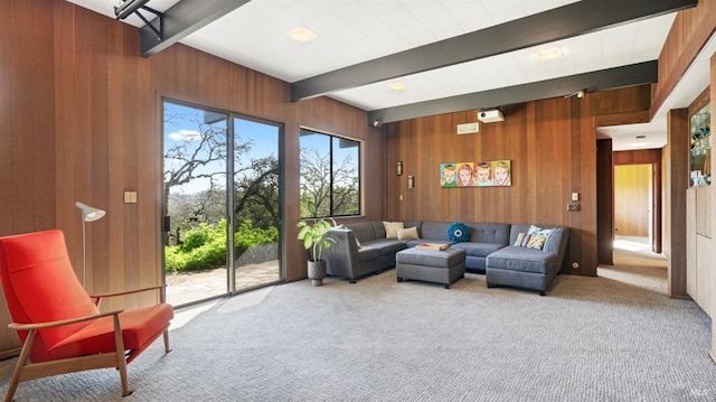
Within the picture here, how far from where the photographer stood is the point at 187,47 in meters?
4.06

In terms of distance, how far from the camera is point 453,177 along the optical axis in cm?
692

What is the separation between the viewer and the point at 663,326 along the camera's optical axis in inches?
132

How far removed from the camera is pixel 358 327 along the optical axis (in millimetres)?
3416

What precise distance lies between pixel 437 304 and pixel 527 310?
0.95 metres

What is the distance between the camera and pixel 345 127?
21.6 ft

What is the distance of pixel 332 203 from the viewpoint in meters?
6.44

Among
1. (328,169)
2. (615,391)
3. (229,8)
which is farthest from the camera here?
(328,169)

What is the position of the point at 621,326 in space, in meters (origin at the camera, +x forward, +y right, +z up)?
(3.38, 2.50, -1.19)

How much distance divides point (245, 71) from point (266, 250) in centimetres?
247

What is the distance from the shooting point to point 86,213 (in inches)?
112

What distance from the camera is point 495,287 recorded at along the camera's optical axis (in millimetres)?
4875

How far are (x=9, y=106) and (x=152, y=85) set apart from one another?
3.90ft

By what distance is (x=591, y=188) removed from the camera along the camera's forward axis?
223 inches

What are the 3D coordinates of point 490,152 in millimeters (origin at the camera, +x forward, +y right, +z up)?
(6547, 2435, 884)

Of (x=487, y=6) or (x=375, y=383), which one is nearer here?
(x=375, y=383)

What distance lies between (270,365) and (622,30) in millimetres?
4597

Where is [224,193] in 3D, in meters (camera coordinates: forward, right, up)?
(4.53, -1.70, 0.10)

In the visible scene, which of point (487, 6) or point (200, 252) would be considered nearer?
point (487, 6)

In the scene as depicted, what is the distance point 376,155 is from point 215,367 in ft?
18.0

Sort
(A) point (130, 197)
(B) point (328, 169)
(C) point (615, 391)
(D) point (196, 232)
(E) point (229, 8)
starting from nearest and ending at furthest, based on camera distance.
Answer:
(C) point (615, 391), (E) point (229, 8), (A) point (130, 197), (D) point (196, 232), (B) point (328, 169)

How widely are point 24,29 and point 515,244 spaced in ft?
21.0

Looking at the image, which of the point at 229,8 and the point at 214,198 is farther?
the point at 214,198
